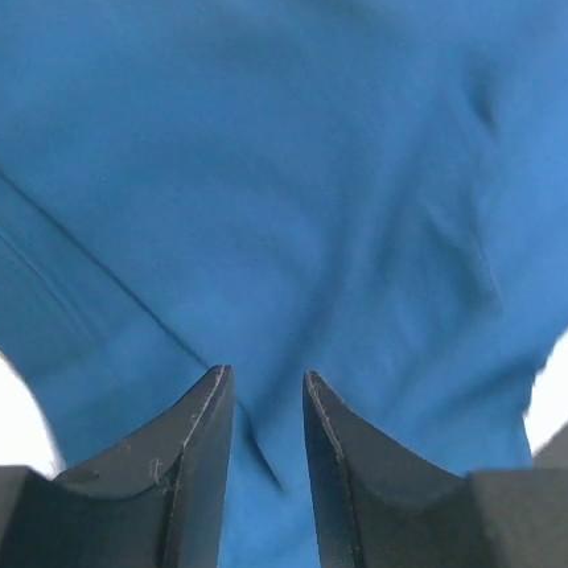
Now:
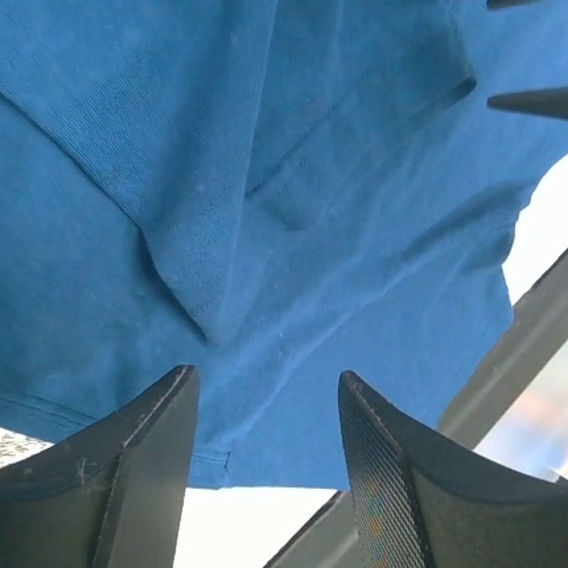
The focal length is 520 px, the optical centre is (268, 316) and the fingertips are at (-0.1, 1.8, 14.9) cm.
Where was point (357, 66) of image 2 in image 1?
[412, 294]
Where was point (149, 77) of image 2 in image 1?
[268, 320]
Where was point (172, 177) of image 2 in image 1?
[277, 381]
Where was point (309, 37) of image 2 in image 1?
[383, 283]
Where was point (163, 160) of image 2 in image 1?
[272, 372]
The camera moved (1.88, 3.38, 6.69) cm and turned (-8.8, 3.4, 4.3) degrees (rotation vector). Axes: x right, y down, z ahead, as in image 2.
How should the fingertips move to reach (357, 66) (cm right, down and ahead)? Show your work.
Same point in image 1: (412, 294)
Lens distortion: small
Corrected for the turn = (412, 294) rotated by (8.8, -3.4, -4.3) degrees = (377, 204)
Disparity in y = 204 - 66 = 138 px
Pixels from centre = 204 - 316 = -112 px
Depth = (focal length * move down - pixels from centre * move ahead) / disparity = (520 * 3.38 - (-112) * 6.69) / 138 = (1757.6 - (-749.28)) / 138 = 2506.88 / 138 = 18.2 cm
Right of the camera = (x - centre x) * depth / focal length = (357 - 268) * 18.2 / 520 = 3.1 cm
Down from the camera = (y - centre y) * depth / focal length = (66 - 316) * 18.2 / 520 = -8.8 cm
Offset = (right, down, depth) - fingertips = (3.1, -8.8, 18.2) - (-0.1, 1.8, 14.9) = (3.2, -10.6, 3.3) cm
Between the fingers? no
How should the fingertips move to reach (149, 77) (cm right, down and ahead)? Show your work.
Same point in image 1: (268, 320)
Lens distortion: small
Corrected for the turn = (268, 320) rotated by (8.8, -3.4, -4.3) degrees = (234, 241)
Disparity in y = 241 - 77 = 164 px
Pixels from centre = 241 - 316 = -75 px
Depth = (focal length * move down - pixels from centre * move ahead) / disparity = (520 * 3.38 - (-75) * 6.69) / 164 = (1757.6 - (-501.75)) / 164 = 2259.35 / 164 = 13.8 cm
Right of the camera = (x - centre x) * depth / focal length = (149 - 268) * 13.8 / 520 = -3.2 cm
Down from the camera = (y - centre y) * depth / focal length = (77 - 316) * 13.8 / 520 = -6.3 cm
Offset = (right, down, depth) - fingertips = (-3.2, -6.3, 13.8) - (-0.1, 1.8, 14.9) = (-3.1, -8.1, -1.1) cm
Between the fingers? no
